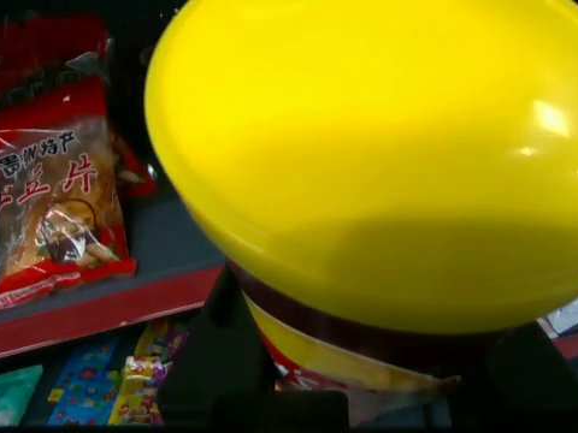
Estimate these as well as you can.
The estimated distance from the yellow-lidded can at (419, 156) to the spot at (204, 267) is 16 inches.
The distance between the lens and the yellow-lidded can at (419, 156) is 2 inches.
From the look of it, the spot at (211, 256) is 17 inches from the camera.
From the camera's viewpoint, the farther of the spot at (31, 58) and the spot at (204, 267) is the spot at (31, 58).
The spot at (95, 37) has a depth from the camera of 22 inches.
The camera sees the spot at (127, 411) at a depth of 30 inches.
The spot at (334, 359) lies at a distance from the spot at (64, 90) of about 23 inches.
